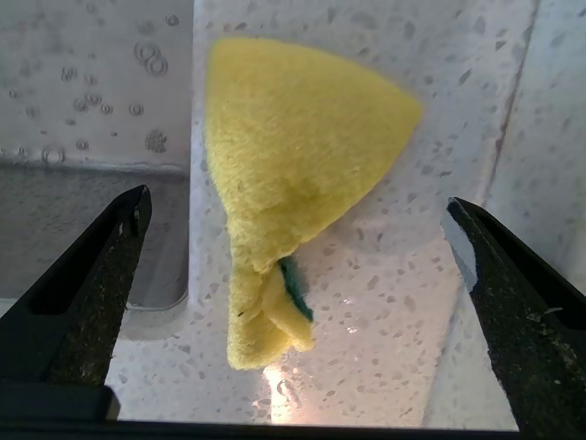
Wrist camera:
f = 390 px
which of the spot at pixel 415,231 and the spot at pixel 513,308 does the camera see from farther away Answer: the spot at pixel 415,231
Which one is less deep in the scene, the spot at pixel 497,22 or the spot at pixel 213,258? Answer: the spot at pixel 497,22
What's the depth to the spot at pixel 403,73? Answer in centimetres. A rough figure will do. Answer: approximately 13 centimetres
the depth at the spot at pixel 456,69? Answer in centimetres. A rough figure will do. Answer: approximately 13 centimetres
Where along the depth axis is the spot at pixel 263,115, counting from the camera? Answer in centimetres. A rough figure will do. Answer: approximately 12 centimetres
